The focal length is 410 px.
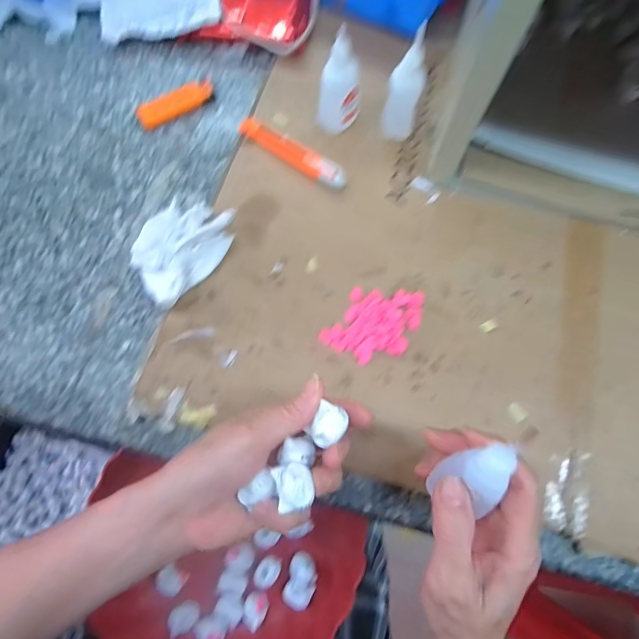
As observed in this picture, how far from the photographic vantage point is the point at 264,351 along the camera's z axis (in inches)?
13.34

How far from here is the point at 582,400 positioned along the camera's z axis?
326mm

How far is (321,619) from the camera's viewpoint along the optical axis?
36.7cm

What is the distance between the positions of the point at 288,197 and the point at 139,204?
14.4cm

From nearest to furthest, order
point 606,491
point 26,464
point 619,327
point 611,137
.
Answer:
point 606,491 → point 619,327 → point 611,137 → point 26,464

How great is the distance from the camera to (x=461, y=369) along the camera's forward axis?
1.104 ft

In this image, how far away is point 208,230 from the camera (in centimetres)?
34.8

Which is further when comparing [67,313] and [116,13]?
[116,13]

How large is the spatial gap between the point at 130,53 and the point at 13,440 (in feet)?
2.951

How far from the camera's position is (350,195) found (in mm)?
386

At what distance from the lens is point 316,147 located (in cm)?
39.9

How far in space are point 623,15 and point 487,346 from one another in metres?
0.385

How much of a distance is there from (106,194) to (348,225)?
0.770 ft

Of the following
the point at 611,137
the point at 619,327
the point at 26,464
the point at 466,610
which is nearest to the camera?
the point at 466,610

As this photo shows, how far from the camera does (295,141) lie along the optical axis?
1.309ft

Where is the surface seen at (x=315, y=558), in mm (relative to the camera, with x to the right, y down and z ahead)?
(-4, 229, 393)

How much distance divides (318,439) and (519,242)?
26.6 centimetres

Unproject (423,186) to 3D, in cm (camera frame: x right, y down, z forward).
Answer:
(10.0, -12.7, 39.1)

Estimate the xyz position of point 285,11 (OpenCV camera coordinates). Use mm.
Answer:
(-35, -322, 427)

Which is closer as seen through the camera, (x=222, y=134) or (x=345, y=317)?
(x=345, y=317)

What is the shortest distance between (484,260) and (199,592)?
1.344 feet

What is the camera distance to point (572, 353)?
339 mm

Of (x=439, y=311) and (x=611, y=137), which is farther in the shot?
(x=611, y=137)
